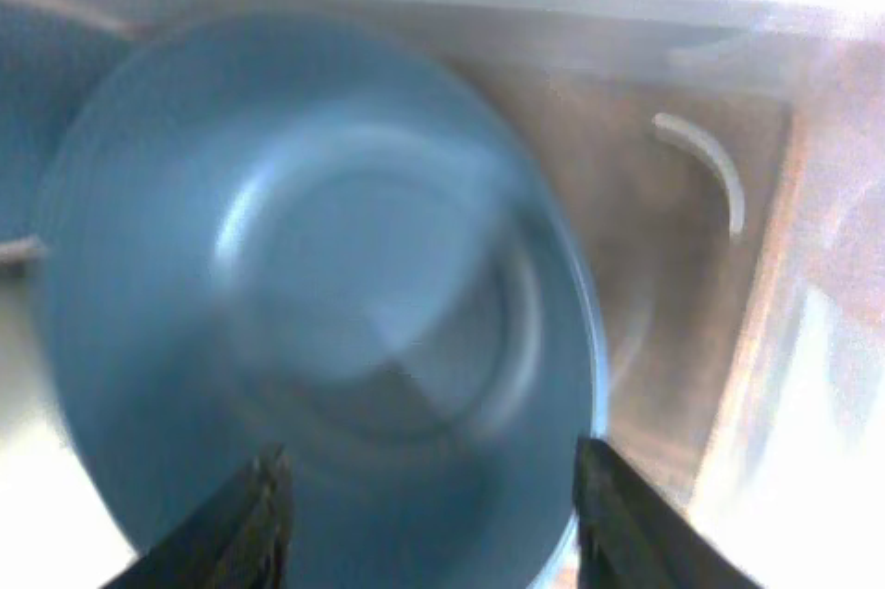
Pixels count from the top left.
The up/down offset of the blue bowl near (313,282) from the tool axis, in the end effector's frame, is 27 millimetres down.
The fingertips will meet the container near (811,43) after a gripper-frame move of 100 millimetres right, 57 millimetres up and 89 millimetres forward.
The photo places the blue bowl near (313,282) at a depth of 213 millimetres.
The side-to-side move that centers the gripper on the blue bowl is 37 millimetres left.
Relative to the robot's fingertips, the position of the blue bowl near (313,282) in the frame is higher.
